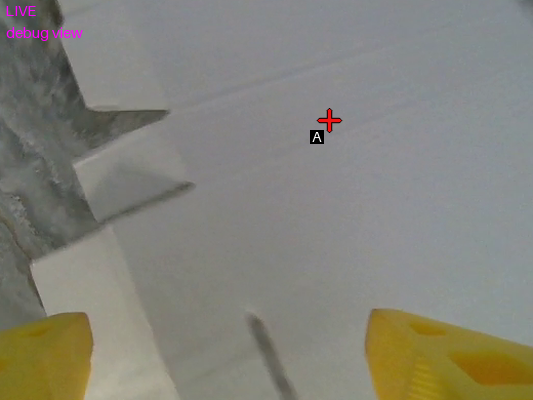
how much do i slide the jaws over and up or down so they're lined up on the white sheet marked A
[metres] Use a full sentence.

Along its own axes, the gripper should go toward the white sheet marked A by 0.05 m to the right and 0.01 m up.

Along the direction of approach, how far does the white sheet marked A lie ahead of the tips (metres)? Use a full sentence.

The gripper's remaining advance to be level with the white sheet marked A is 0.14 m.

